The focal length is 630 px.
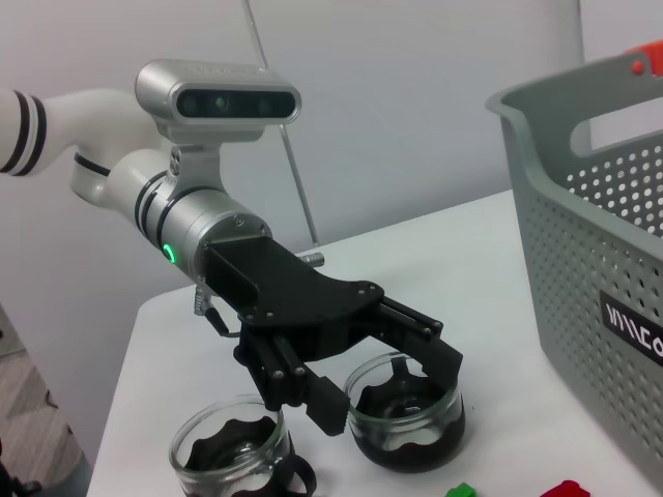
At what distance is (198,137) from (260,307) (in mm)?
112

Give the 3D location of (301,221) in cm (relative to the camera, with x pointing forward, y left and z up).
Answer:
(79.2, 4.5, 3.8)

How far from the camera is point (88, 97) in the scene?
1.412ft

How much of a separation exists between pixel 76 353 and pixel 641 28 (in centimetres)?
75.1

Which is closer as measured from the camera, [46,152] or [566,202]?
[566,202]

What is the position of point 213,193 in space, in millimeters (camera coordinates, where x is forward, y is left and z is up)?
(397, 78, 37)

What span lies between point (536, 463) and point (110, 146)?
1.126 feet

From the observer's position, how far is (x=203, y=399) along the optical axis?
1.750 feet

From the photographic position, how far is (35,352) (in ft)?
2.656

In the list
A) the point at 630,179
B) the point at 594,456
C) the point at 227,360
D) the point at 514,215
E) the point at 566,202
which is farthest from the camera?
the point at 514,215

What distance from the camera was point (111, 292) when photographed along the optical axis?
2.592 feet

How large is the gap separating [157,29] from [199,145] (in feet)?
1.192

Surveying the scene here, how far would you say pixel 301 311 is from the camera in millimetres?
331

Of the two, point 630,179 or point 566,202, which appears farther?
point 630,179

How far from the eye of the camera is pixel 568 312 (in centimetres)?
38.1

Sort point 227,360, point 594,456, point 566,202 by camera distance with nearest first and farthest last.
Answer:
point 566,202, point 594,456, point 227,360

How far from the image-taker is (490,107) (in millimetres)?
410

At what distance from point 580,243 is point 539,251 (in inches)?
2.67

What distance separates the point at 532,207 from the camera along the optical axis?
0.386 meters

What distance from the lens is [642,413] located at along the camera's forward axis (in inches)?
12.51

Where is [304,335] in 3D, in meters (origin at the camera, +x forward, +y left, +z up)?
(0.328, 0.018, -0.044)

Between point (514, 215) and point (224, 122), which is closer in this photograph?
point (224, 122)

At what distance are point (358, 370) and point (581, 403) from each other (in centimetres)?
14.6
